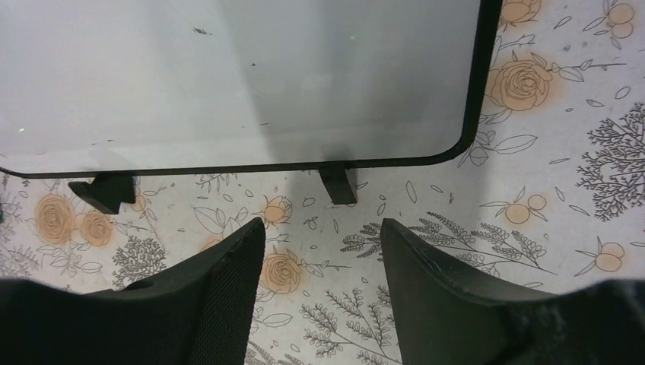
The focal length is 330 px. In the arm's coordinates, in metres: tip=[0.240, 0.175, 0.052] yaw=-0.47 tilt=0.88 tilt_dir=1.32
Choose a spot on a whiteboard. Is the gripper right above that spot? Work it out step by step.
Whiteboard: at (150, 84)
Going straight down, the gripper lands at: (345, 215)
Offset right in the picture ≈ -0.065 m
Offset up in the picture ≈ 0.062 m
Picture right, in the arm's axes = (cos(yaw), sin(yaw)) = (cos(-0.47), sin(-0.47)) = (0.892, -0.453)
Picture up, in the arm's axes = (-sin(yaw), cos(yaw)) = (0.453, 0.892)
Move = offset right × picture right + offset up × picture up = -0.065 × (0.892, -0.453) + 0.062 × (0.453, 0.892) = (-0.030, 0.085) m
Goal = tip + move = (0.240, 0.175) + (-0.030, 0.085) = (0.210, 0.260) m
Distance to move = √((-0.030)² + 0.085²) = 0.090 m
Lined up (within 0.02 m)? 0.090 ≥ 0.02, so no
